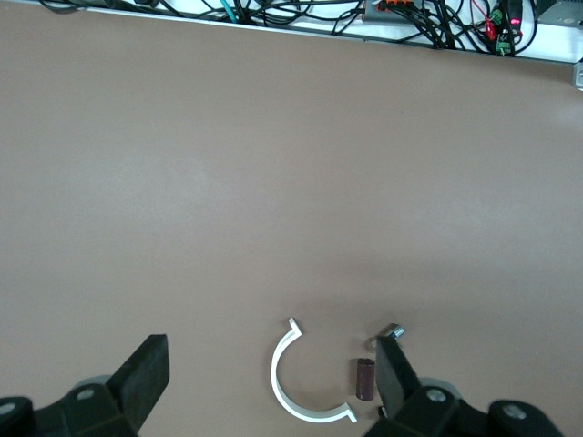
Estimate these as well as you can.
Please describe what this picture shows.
The picture shows a plain beige surface viewed from above, with black gripper fingers at the bottom, a few small objects near them, and a bundle of cables along the top edge.
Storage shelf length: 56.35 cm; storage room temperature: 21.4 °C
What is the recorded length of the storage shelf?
56.35 cm
I'd like the distance from the camera to the arc clip near column 277, row 389. Measure in centimetres. Format: JSON
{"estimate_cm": 58.0}
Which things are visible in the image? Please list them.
Gripper fingers, white curved piece, dark brown block, metallic piece, cables
The brown block near column 365, row 380 — depth? Measure in centimetres. Format: JSON
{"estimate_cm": 58.0}
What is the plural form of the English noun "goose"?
Geese
